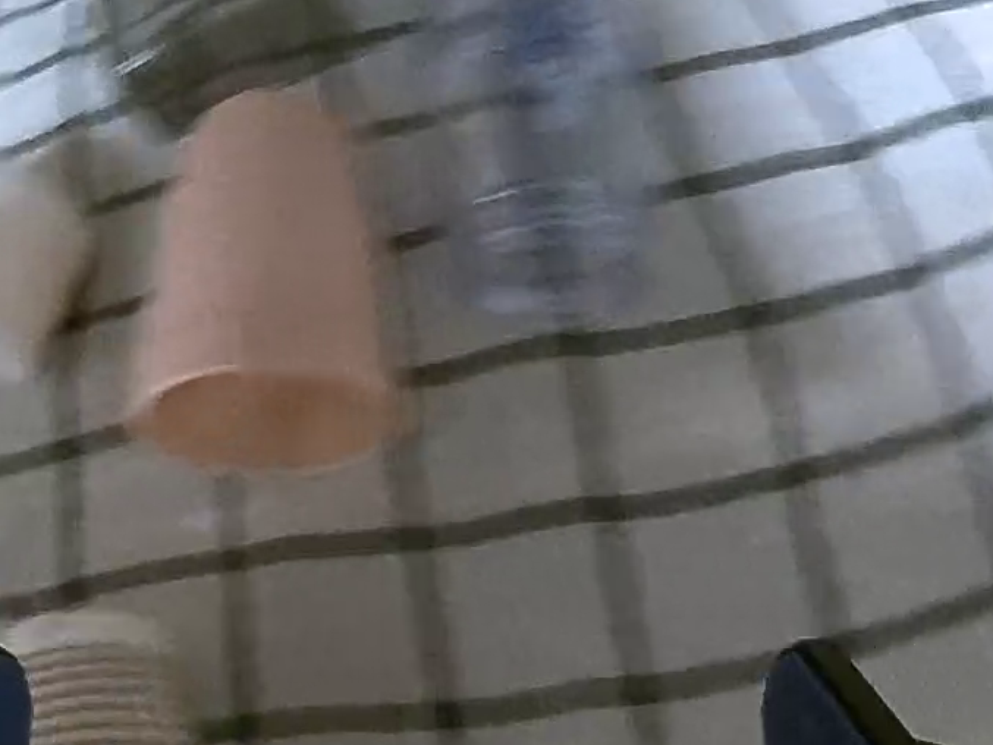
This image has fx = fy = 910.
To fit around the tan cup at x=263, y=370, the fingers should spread 6.3 cm.
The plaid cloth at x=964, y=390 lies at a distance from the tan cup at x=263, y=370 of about 21.0 cm.
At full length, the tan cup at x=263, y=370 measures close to 11.9 cm.
